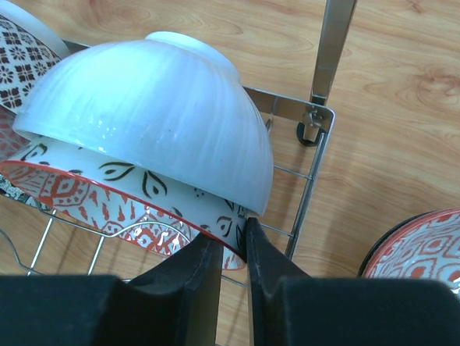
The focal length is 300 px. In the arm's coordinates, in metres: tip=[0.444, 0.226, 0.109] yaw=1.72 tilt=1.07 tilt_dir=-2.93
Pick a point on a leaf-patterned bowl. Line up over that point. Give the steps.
Leaf-patterned bowl: pixel (86, 177)
Going straight down, the gripper lands at: (234, 225)
Error right in the picture ≈ -0.036 m
Error up in the picture ≈ 0.010 m
Picture right, in the arm's axes = (cos(yaw), sin(yaw)) = (cos(1.72), sin(1.72)) = (-0.149, 0.989)
Picture up, in the arm's axes = (-sin(yaw), cos(yaw)) = (-0.989, -0.149)
Move = error right · picture right + error up · picture up = -0.036 · (-0.149, 0.989) + 0.010 · (-0.989, -0.149) = (-0.005, -0.037) m
Target = tip + move = (0.444, 0.226) + (-0.005, -0.037) = (0.439, 0.189) m
Length of the move = √((-0.005)² + (-0.037)²) = 0.037 m
Lined up before moving (within 0.02 m)? 0.037 ≥ 0.02, so no
